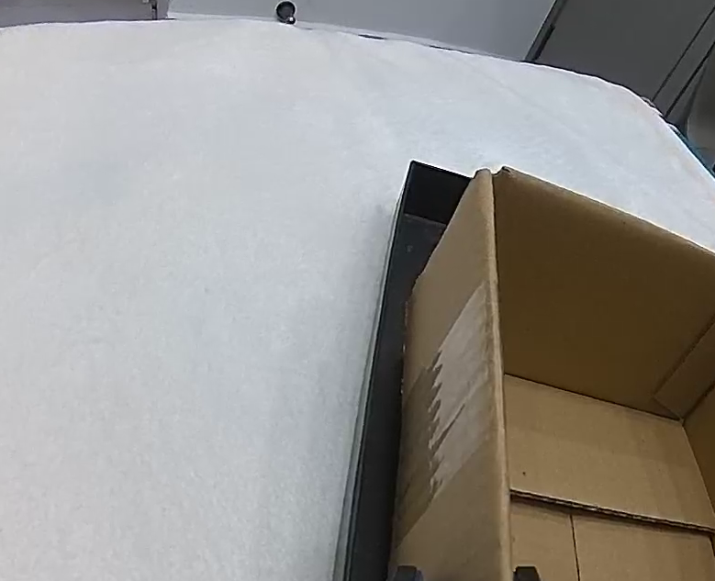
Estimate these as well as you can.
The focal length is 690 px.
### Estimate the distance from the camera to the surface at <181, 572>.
~20.9 cm

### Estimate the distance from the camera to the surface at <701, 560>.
~24.2 cm

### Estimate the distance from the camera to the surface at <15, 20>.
~136.7 cm

